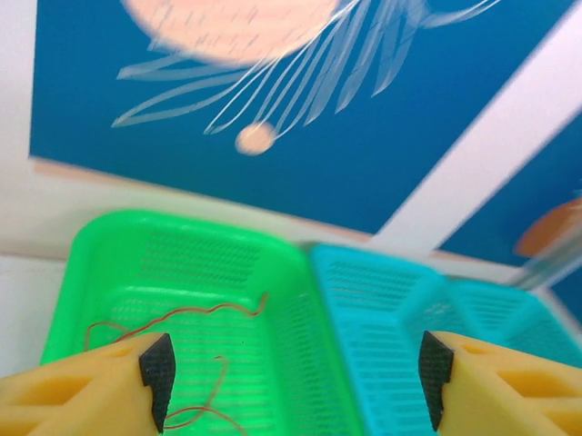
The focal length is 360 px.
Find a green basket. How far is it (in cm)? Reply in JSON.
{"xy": [140, 265], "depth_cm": 40.1}
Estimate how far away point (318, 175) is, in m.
0.412
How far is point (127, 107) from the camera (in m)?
0.312
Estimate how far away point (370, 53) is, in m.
0.325
